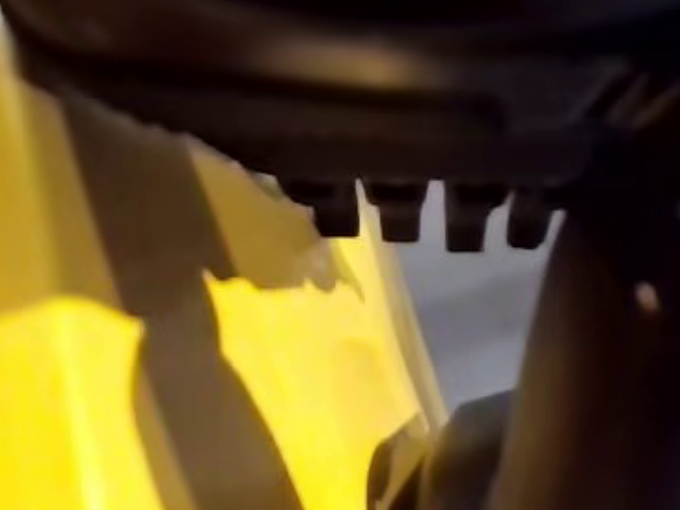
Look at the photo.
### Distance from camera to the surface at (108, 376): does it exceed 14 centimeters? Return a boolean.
false

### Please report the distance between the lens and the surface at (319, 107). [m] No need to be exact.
Around 0.06 meters.

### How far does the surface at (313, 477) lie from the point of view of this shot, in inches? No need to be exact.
Somewhere near 5 inches.

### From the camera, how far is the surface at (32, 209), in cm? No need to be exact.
Its depth is about 8 centimeters.

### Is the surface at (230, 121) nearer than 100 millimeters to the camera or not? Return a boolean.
true

